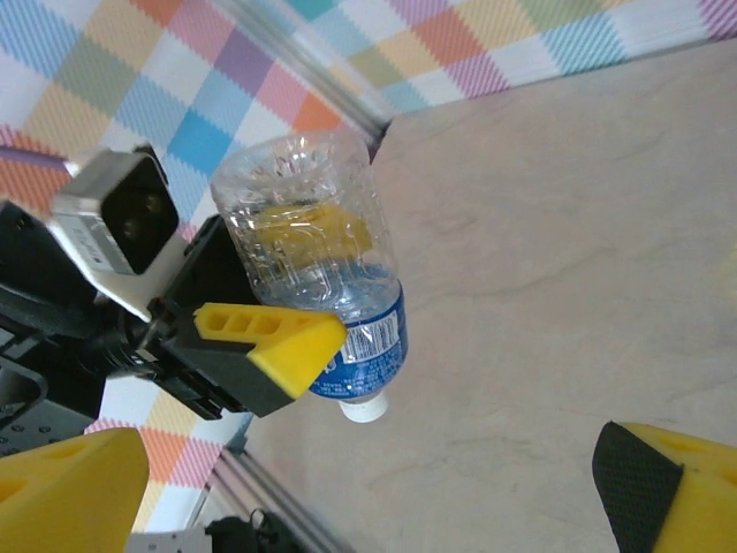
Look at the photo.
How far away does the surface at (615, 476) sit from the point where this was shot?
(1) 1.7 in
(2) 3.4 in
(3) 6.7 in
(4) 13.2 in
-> (2)
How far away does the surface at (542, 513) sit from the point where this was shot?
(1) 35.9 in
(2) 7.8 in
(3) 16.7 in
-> (3)
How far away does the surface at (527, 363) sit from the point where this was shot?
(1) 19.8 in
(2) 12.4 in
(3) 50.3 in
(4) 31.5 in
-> (1)
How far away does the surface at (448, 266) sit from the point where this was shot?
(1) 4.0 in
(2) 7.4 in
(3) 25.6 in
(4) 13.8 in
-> (3)
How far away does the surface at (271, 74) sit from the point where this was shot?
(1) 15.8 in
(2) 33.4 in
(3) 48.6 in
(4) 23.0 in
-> (2)
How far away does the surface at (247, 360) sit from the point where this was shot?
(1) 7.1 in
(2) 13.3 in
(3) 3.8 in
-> (1)
